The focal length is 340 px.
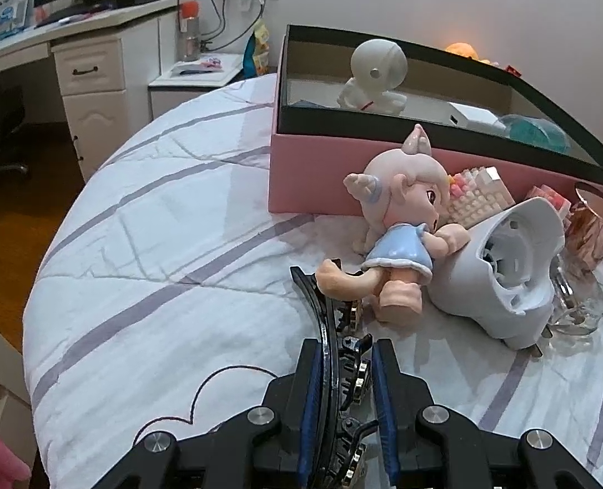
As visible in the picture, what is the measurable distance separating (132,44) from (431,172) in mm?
1136

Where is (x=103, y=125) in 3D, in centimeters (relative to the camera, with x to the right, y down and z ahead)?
(-70.4, -41.9, 100.6)

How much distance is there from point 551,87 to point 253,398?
67.93 inches

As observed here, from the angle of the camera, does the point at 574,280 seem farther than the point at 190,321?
Yes

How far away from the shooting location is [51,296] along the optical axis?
0.126m

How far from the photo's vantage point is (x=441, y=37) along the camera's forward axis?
44.37 inches

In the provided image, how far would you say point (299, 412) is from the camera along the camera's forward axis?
7.6 centimetres

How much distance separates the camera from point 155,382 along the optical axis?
0.348 feet

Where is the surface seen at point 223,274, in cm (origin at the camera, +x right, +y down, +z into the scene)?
(-3.3, 1.3, 14.3)

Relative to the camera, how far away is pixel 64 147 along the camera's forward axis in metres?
1.498

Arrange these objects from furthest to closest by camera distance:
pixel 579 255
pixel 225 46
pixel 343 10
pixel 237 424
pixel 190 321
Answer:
pixel 225 46, pixel 343 10, pixel 579 255, pixel 190 321, pixel 237 424

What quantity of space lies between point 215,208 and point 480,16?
145.0 centimetres

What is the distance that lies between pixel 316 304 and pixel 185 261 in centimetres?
6.2

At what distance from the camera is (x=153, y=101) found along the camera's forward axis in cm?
109.0

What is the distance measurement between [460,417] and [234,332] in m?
0.085

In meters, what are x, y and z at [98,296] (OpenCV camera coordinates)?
(-0.088, 0.021, 0.128)

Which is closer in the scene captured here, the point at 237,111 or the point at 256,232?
the point at 256,232

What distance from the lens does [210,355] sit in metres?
0.116

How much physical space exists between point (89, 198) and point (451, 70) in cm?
37.4

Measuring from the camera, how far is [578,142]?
0.235m

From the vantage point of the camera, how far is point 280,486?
0.061 meters

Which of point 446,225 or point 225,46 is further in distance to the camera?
point 225,46

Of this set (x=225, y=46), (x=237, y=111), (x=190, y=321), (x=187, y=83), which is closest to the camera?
(x=190, y=321)
